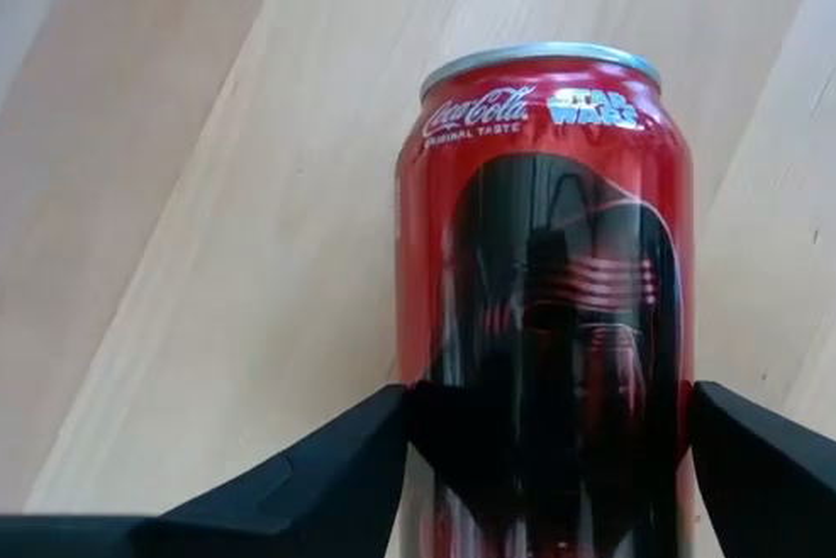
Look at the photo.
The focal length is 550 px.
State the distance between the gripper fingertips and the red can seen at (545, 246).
3.5 cm
